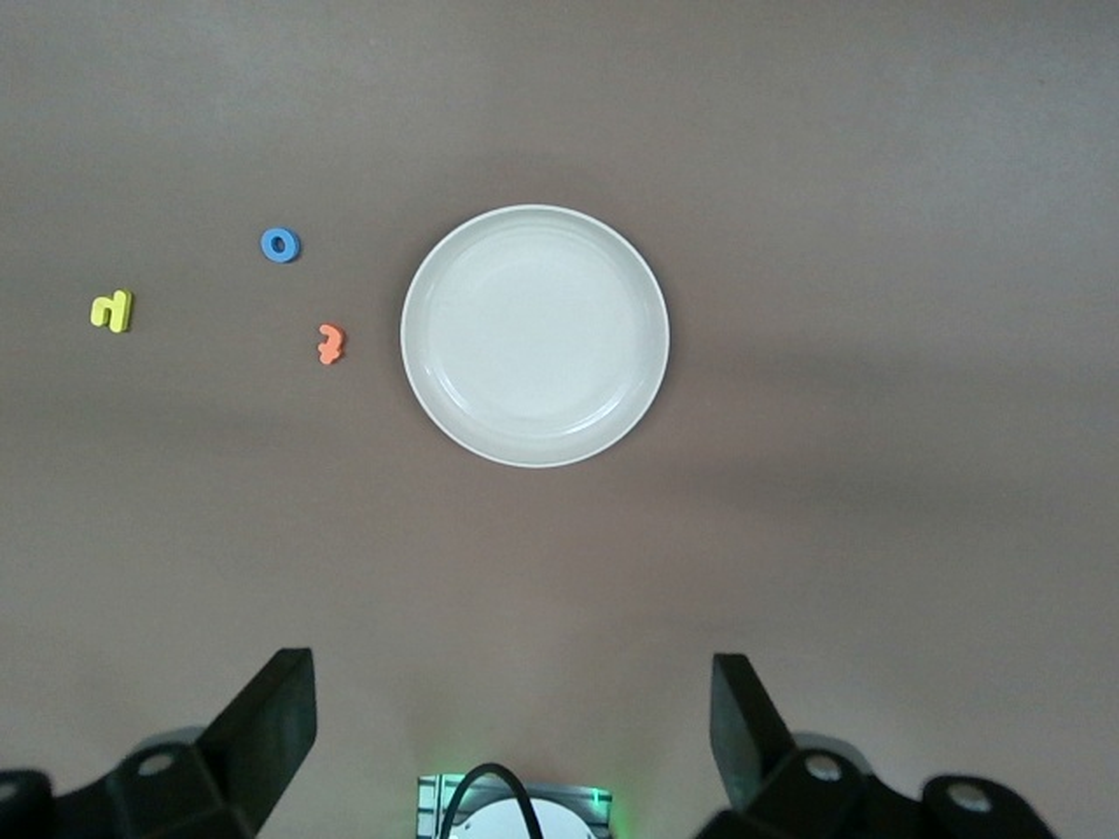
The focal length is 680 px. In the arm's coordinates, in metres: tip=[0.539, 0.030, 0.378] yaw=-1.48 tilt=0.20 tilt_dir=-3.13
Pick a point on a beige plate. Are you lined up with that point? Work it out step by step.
Beige plate: at (535, 336)
Spot straight below the gripper: (551, 346)
Offset right in the image: about -0.011 m
Offset up in the image: about 0.008 m
Image right, in the arm's axes = (cos(yaw), sin(yaw)) = (cos(-1.48), sin(-1.48)) = (0.091, -0.996)
Image up, in the arm's axes = (-sin(yaw), cos(yaw)) = (0.996, 0.091)
Move = offset right * image right + offset up * image up = -0.011 * (0.091, -0.996) + 0.008 * (0.996, 0.091) = (0.007, 0.012) m
Goal = tip + move = (0.539, 0.030) + (0.007, 0.012) = (0.546, 0.042) m
Distance to move = sqrt(0.007^2 + 0.012^2) = 0.014 m
Lined up (within 0.02 m)? 0.014 < 0.02, so yes
